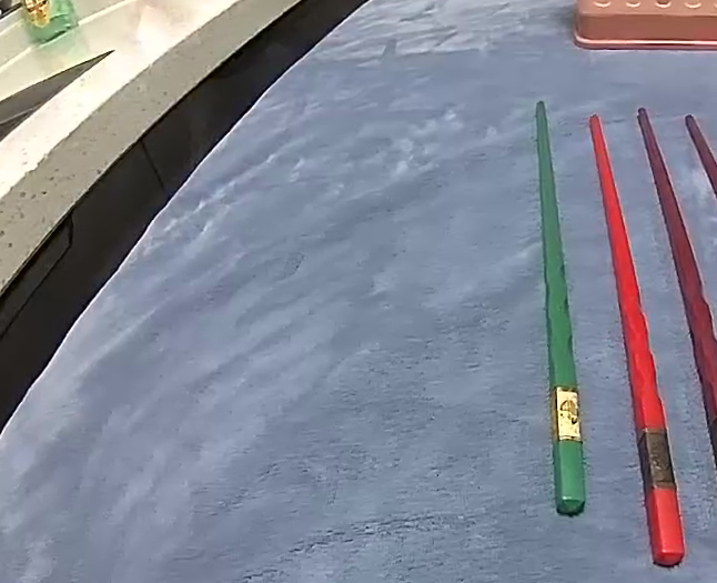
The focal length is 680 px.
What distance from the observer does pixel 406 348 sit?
0.232m

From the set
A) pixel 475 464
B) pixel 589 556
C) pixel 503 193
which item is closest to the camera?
pixel 589 556

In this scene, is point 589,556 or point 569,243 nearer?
point 589,556

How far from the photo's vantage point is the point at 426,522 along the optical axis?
17.7 cm

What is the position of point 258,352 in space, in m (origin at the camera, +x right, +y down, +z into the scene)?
(-0.038, 0.022, 0.256)

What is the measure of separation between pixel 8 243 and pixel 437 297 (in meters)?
0.248

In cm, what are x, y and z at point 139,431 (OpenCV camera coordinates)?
(-8.4, 4.8, 24.5)

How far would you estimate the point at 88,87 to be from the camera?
18.99 inches

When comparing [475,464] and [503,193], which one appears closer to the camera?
[475,464]

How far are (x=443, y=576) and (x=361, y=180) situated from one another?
0.215 meters

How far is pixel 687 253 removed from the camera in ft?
0.741

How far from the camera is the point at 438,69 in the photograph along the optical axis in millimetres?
431

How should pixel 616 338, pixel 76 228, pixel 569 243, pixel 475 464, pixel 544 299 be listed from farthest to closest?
pixel 76 228, pixel 569 243, pixel 544 299, pixel 616 338, pixel 475 464

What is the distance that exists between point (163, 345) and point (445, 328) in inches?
4.81

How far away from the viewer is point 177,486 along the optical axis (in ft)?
0.713

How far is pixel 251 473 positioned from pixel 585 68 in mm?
308

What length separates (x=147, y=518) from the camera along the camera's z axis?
0.694 ft

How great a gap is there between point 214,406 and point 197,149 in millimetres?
343

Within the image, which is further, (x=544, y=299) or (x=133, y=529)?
(x=544, y=299)

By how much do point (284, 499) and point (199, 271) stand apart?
14.8 cm

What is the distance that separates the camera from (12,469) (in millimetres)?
258

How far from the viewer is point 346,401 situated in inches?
8.74

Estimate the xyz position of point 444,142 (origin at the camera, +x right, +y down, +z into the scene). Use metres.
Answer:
(0.041, -0.077, 0.344)
